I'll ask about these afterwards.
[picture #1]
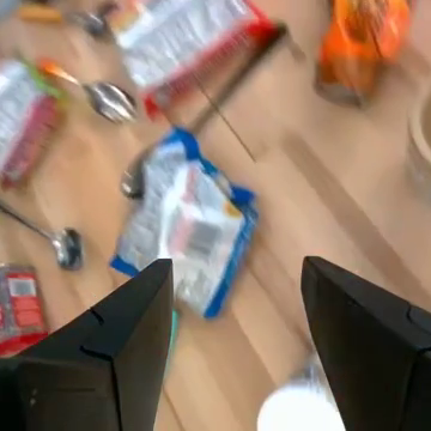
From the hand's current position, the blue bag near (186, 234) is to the left.
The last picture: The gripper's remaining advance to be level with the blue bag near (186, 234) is 17.2 cm.
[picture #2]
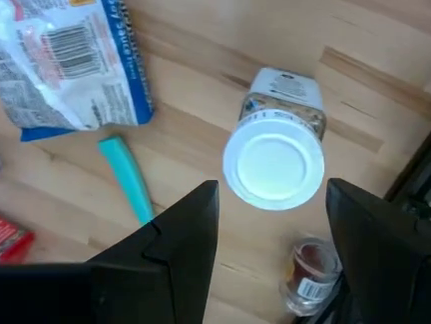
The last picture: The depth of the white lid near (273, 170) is 14.1 cm.
